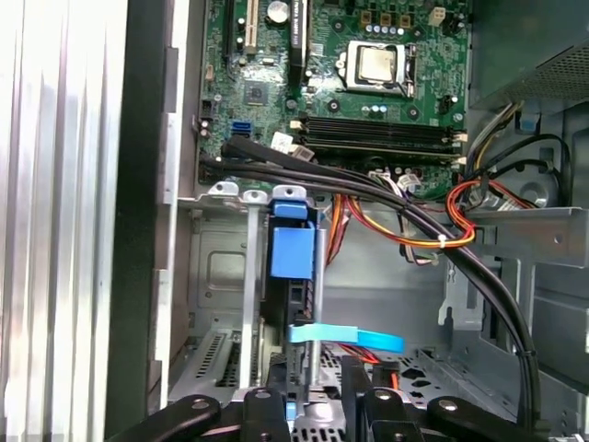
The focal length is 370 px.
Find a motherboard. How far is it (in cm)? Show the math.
Pixel: (342, 83)
Edges: (203, 88), (465, 97)
Span in pixels = sqrt((465 - 203)**2 + (97 - 88)**2) = 262 px
True span ~ 24.4 cm
Distance = focal length * true span / span in pixels = 370 * 24.4 / 262 = 34.5 cm
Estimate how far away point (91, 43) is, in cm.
33.5
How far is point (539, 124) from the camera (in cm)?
35.4
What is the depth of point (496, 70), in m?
0.309
